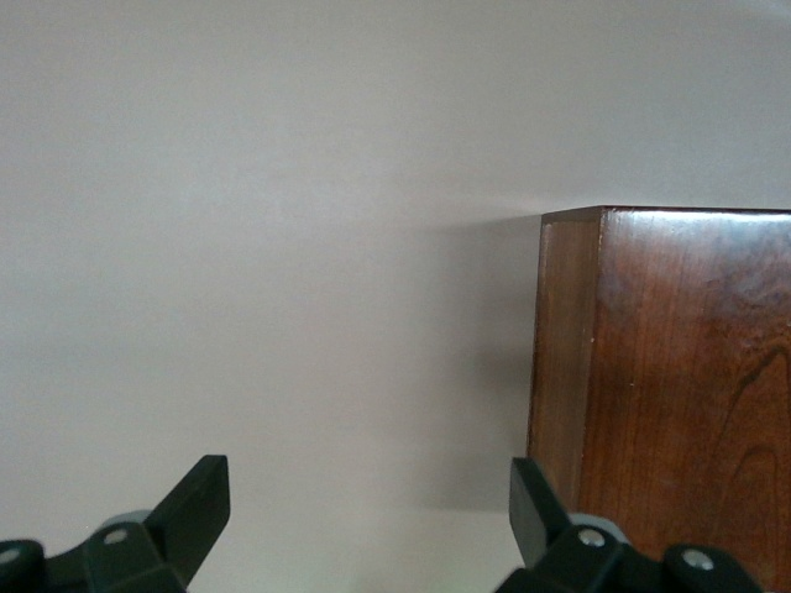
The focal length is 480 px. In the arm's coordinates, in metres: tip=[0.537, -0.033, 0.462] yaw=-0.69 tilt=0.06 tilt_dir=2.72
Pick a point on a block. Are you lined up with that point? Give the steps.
Block: pixel (660, 431)
Where the gripper would land: (413, 311)
Gap right in the picture ≈ 0.222 m
Gap up in the picture ≈ -0.082 m
Picture right, in the arm's axes = (cos(yaw), sin(yaw)) = (cos(-0.69), sin(-0.69)) = (0.771, -0.637)
Picture up, in the arm's axes = (-sin(yaw), cos(yaw)) = (0.637, 0.771)
Move = gap right · picture right + gap up · picture up = 0.222 · (0.771, -0.637) + (-0.082) · (0.637, 0.771) = (0.119, -0.205) m
New position = tip + move = (0.537, -0.033) + (0.119, -0.205) = (0.656, -0.238) m
Distance to move = √(0.119² + (-0.205)²) = 0.237 m
Lined up (within 0.02 m)? 0.237 ≥ 0.02, so no
